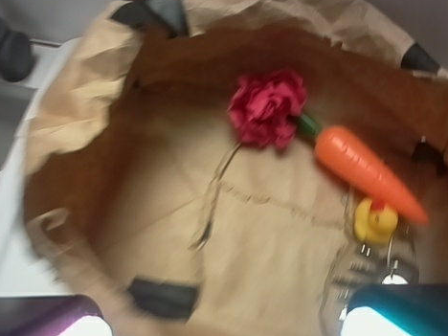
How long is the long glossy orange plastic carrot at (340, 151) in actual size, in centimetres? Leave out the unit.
9.9
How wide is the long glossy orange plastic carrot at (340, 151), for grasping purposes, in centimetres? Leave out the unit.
2.4
